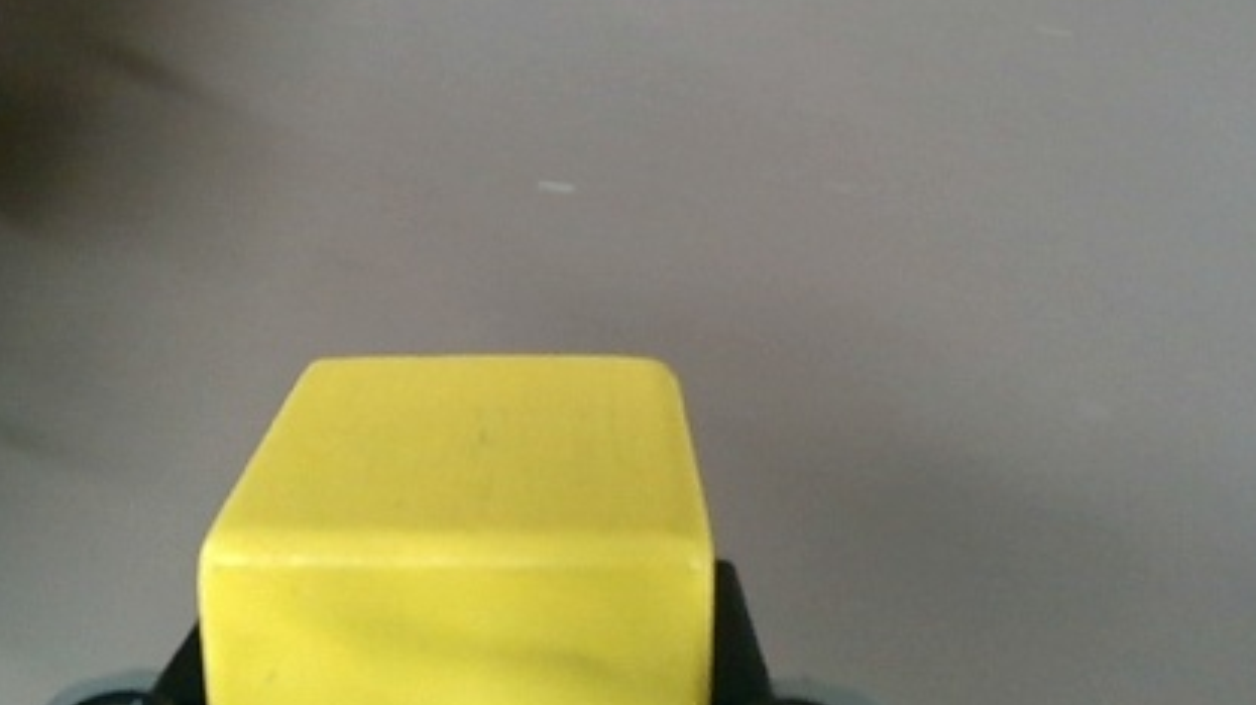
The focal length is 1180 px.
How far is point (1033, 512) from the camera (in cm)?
44.6
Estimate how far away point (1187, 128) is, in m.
0.421
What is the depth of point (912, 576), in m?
0.455
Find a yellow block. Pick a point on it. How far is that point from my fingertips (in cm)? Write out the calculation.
Where the fingertips would meet: pixel (493, 624), depth: about 16.4 cm
Yellow block: pixel (458, 555), depth: about 10.8 cm
Ahead = object depth - fingertip depth = 10.8 - 16.4 = -5.6 cm
Right of the fingertips: about 0.0 cm
Down from the fingertips: about -2.7 cm
Total distance = sqrt(ahead^2 + right^2 + down^2) = sqrt((-5.6)^2 + 0.0^2 + (-2.7)^2) = 6.2 cm
